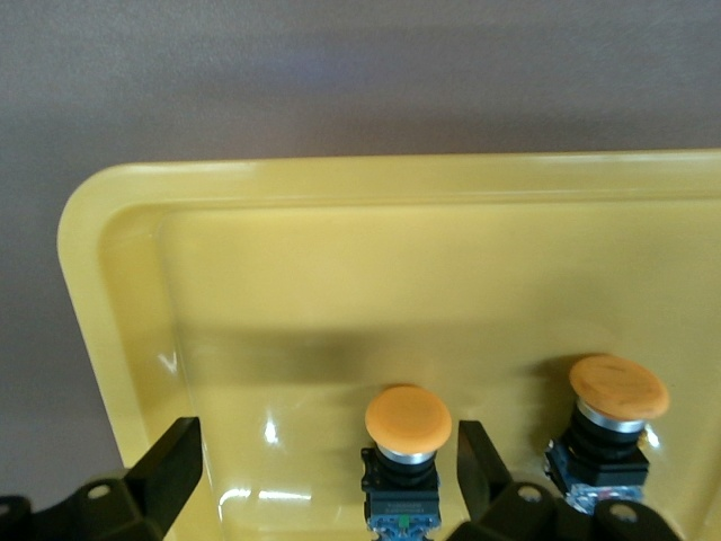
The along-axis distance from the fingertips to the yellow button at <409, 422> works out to 3.0 cm.
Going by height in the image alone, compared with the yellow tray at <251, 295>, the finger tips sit lower.
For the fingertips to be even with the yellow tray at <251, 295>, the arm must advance 3.6 cm.
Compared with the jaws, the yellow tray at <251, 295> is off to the left.
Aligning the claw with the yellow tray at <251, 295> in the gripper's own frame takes 3.9 cm left and 4.5 cm up.
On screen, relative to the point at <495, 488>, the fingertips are higher.
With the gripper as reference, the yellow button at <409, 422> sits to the right.
